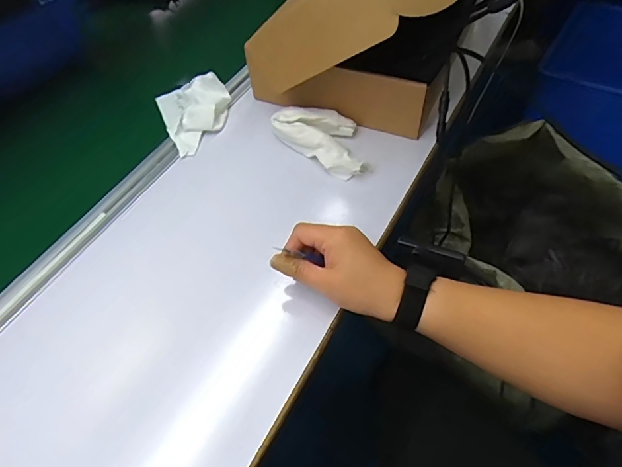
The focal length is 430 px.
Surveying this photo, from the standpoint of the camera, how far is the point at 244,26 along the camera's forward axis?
40.39 inches

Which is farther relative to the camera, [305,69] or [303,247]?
[305,69]

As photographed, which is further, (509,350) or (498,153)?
(498,153)

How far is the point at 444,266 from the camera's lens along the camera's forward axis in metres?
0.423

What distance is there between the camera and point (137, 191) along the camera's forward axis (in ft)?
1.862

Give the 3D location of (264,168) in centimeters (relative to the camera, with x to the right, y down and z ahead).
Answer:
(-7.4, -10.2, 67.8)

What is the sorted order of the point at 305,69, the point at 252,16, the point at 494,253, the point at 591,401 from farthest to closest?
1. the point at 252,16
2. the point at 494,253
3. the point at 305,69
4. the point at 591,401

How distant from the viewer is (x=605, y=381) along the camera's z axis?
1.103ft

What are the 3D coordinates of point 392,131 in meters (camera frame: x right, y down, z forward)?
(0.111, -0.138, 0.587)

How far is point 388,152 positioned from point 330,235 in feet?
0.793

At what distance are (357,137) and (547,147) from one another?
19.29 inches

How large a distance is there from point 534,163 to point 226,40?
728mm

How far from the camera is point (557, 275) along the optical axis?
74.0 centimetres

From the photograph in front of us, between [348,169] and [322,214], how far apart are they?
0.557ft

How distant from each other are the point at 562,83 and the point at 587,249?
65.5 cm

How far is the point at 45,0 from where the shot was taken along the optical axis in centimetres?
73.7

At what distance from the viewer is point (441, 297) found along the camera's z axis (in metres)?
0.383

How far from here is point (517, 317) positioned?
0.364m

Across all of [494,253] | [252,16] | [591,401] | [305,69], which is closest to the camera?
[591,401]

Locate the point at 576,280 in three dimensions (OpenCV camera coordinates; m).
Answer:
(0.459, 0.081, 0.748)

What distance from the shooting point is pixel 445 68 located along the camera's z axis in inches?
18.97

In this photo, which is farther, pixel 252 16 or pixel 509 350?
pixel 252 16

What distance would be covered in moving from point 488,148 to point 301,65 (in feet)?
1.479
